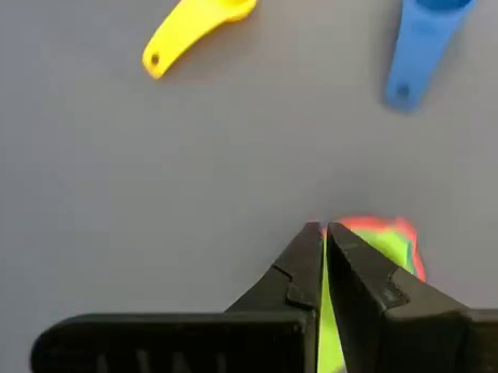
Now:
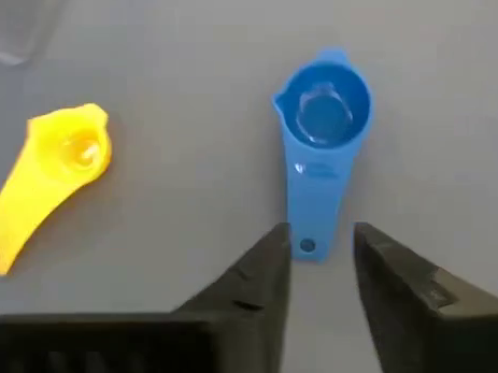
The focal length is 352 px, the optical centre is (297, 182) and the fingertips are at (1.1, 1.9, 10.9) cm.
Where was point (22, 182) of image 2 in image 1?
[189, 1]
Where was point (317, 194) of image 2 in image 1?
[421, 47]
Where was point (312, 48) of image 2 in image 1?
out of view
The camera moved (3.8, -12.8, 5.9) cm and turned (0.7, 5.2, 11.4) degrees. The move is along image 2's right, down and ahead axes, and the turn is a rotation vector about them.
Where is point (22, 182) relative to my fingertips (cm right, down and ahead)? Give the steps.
In image 1: (189, 1)
Lens distortion: small
Without the rotation = (189, 1) rotated by (-0.7, -5.2, -11.4) degrees = (119, 29)
Disparity in y = 29 - 182 = -153 px
Pixels from centre = 29 - 182 = -153 px
Depth = (focal length × move down - pixels from centre × move ahead) / disparity = (352 × (-12.8) - (-153) × 5.9) / (-153) = (-4505.6 - (-902.7)) / (-153) = -3602.9 / (-153) = 23.5 cm
Right of the camera ≈ -18.6 cm
Down from the camera ≈ 0.0 cm
From the fingertips = (right, down, depth) - fingertips = (-18.6, 0.0, 23.5) - (1.1, 1.9, 10.9) = (-19.7, -1.9, 12.6) cm
Would the fingertips close on that exact spot? no
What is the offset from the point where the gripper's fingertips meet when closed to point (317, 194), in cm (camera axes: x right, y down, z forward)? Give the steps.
In image 1: (421, 47)
Lens distortion: small
Without the rotation = (421, 47) rotated by (-0.7, -5.2, -11.4) degrees = (358, 37)
Disparity in y = 37 - 194 = -157 px
Pixels from centre = 37 - 182 = -145 px
Depth = (focal length × move down - pixels from centre × move ahead) / disparity = (352 × (-12.8) - (-145) × 5.9) / (-157) = (-4505.6 - (-855.5)) / (-157) = -3650.1 / (-157) = 23.2 cm
Right of the camera = (x - centre x) × depth / focal length = (317 - 297) × 23.2 / 352 = 1.3 cm
Down from the camera = (y - centre y) × depth / focal length = (194 - 182) × 23.2 / 352 = 0.8 cm
From the fingertips = (right, down, depth) - fingertips = (1.3, 0.8, 23.2) - (1.1, 1.9, 10.9) = (0.2, -1.1, 12.3) cm
Would the fingertips close on that exact spot? no
